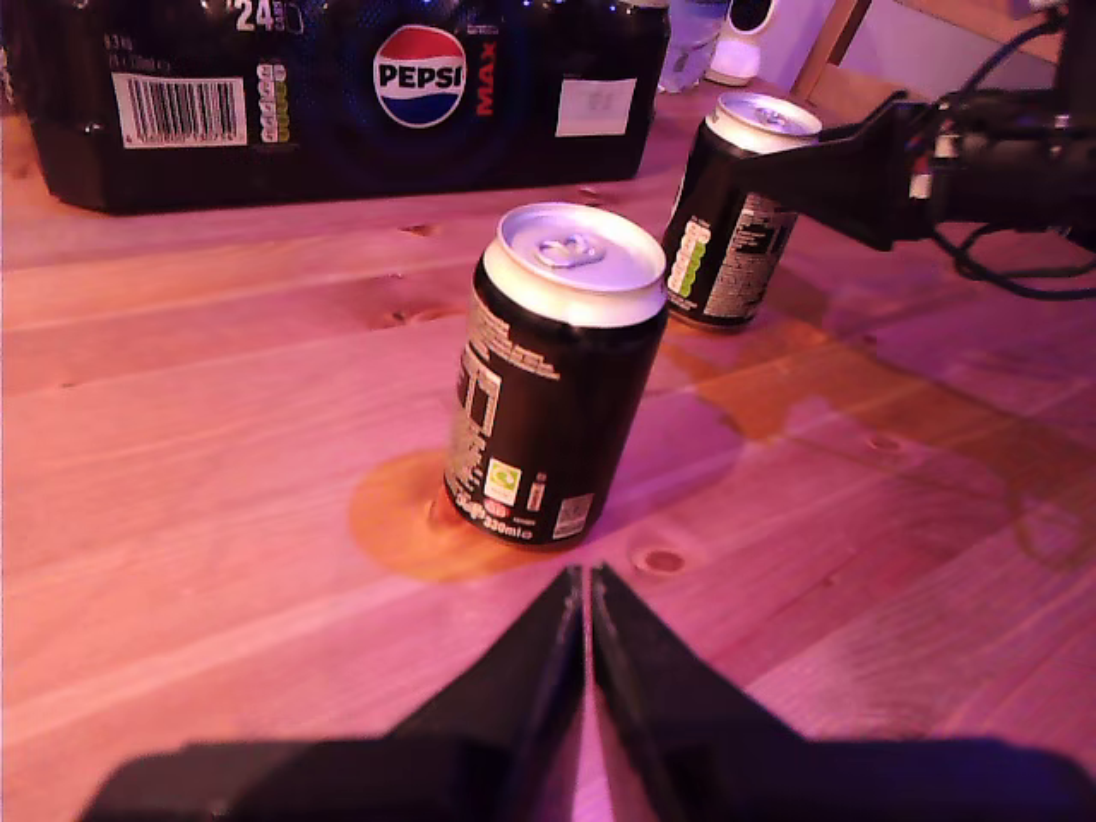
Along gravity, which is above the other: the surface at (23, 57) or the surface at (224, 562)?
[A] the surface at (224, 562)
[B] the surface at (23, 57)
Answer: [B]
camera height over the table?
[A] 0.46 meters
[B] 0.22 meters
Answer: [B]
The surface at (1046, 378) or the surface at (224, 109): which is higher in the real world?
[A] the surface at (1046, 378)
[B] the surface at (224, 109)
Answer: [B]
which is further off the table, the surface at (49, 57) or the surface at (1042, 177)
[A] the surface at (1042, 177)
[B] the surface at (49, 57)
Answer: [A]
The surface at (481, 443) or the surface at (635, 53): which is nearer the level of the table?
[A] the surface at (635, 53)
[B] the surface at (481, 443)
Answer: [B]
